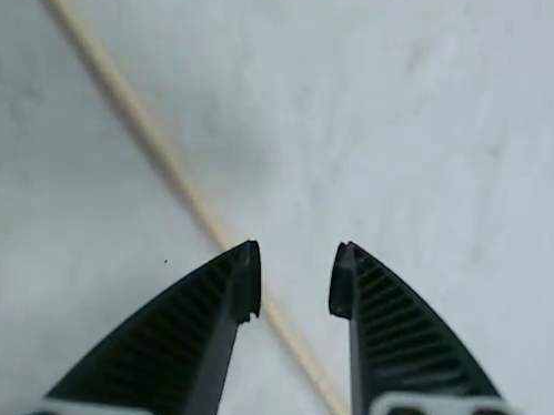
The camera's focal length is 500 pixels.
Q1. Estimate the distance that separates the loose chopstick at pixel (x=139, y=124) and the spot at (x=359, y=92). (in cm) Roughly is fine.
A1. 7 centimetres

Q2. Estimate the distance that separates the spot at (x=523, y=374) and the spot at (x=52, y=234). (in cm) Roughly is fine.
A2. 17 centimetres

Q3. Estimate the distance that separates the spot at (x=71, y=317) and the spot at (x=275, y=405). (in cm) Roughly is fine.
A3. 8 centimetres

